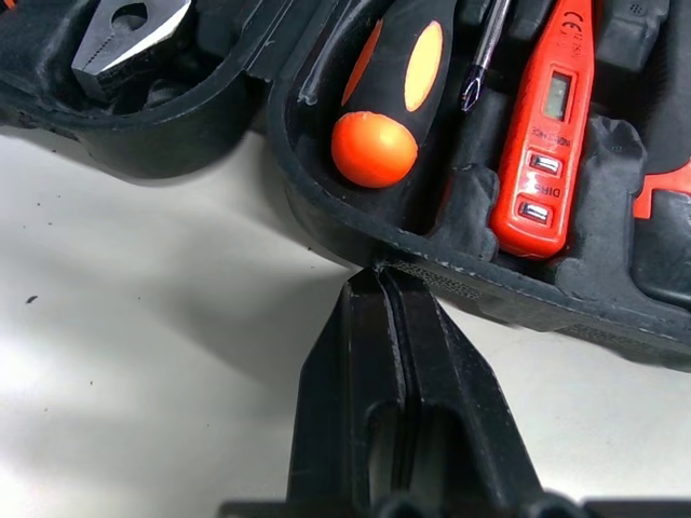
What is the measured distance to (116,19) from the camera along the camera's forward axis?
0.10m

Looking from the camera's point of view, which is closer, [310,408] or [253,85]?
[310,408]

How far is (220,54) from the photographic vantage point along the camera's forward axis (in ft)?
0.33

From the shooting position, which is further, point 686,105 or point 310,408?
point 686,105

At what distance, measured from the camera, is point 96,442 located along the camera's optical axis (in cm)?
9.0

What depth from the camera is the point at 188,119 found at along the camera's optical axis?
0.303ft

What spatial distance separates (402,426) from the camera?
6.0cm

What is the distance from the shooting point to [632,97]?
11.5 cm

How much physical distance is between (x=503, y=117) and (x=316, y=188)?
0.06 meters

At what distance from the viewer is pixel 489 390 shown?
2.48 inches

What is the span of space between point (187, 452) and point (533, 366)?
81mm

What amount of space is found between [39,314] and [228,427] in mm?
51

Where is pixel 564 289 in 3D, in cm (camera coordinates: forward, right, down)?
(8.4, 4.4, 0.6)

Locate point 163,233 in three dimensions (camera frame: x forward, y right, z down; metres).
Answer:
(0.106, -0.045, -0.007)

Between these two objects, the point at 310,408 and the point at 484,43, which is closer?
the point at 310,408

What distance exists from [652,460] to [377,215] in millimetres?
83

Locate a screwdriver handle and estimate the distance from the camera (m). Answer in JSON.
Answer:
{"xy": [394, 97], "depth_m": 0.096}

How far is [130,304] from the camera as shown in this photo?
10.0 centimetres
